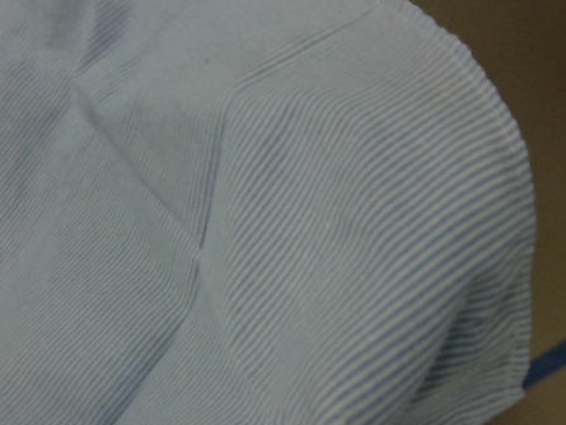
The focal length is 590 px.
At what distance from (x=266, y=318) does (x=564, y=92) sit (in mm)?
176

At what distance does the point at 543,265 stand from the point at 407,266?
0.367 feet

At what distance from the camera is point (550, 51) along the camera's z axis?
280 millimetres

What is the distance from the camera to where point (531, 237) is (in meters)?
0.215

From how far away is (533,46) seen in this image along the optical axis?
0.921 ft

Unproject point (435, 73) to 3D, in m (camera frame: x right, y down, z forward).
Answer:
(0.058, -0.053, 0.225)

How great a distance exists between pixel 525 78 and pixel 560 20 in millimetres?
31

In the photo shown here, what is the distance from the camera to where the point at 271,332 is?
238 mm

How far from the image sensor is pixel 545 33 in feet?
0.919

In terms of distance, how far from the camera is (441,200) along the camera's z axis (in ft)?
0.662

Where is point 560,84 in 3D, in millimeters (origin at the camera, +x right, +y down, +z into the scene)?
(131, -60, 279)

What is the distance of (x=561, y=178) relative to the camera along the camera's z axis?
27.9 centimetres

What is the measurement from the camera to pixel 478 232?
0.199m

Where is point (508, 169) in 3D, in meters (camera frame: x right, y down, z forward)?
(0.079, -0.015, 0.208)

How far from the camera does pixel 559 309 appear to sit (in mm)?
280
